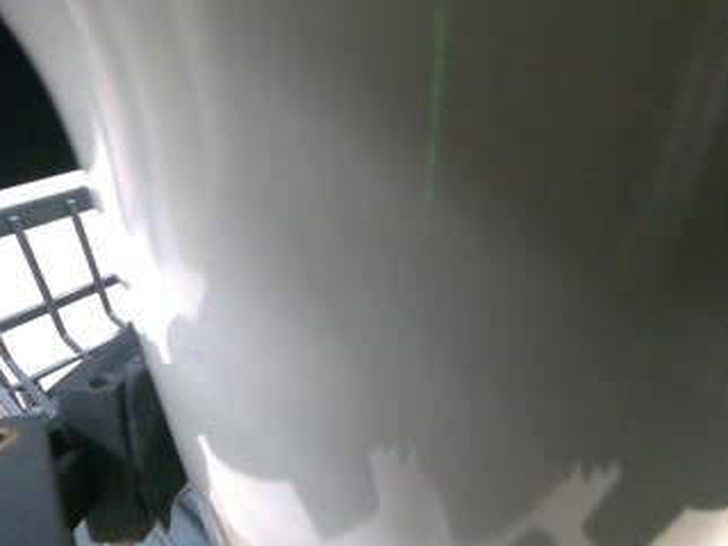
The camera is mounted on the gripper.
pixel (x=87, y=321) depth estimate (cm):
21.8
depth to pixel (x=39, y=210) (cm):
19.0
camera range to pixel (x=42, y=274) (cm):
20.0
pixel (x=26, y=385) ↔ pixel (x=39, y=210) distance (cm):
6.5
